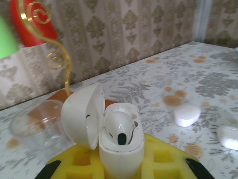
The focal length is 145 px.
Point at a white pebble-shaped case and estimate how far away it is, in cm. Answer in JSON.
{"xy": [187, 114], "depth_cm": 28.9}
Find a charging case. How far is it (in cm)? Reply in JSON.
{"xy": [121, 149], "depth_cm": 5.6}
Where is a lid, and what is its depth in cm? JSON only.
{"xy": [83, 118], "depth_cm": 5.6}
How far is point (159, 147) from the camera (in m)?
0.070
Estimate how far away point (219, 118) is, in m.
0.304
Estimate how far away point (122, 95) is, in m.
0.413
